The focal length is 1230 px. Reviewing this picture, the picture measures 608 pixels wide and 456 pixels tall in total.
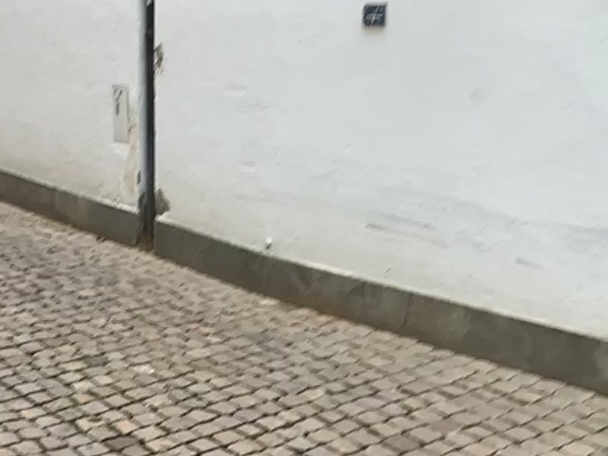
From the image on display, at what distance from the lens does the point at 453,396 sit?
4229 mm

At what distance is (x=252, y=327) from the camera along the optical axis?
490 centimetres

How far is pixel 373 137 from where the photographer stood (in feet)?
16.0

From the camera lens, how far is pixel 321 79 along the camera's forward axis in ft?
16.5

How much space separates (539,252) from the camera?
438cm

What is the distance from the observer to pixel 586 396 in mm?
4228
